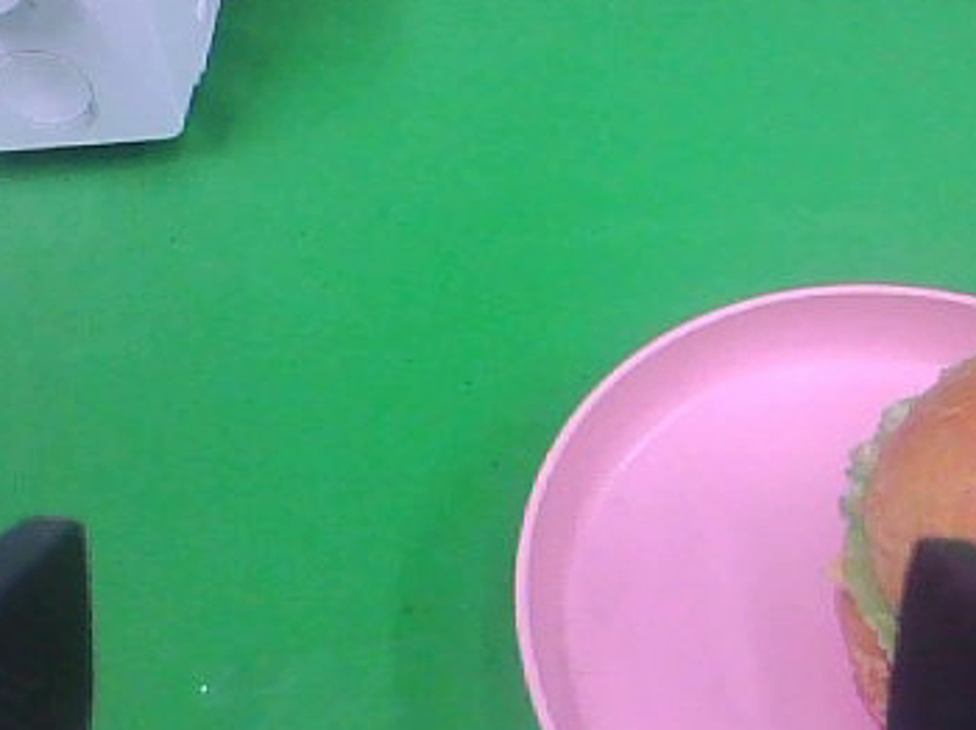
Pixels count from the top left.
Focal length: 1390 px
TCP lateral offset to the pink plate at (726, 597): right by 6.8 cm
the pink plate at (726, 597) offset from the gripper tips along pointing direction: 23.2 cm
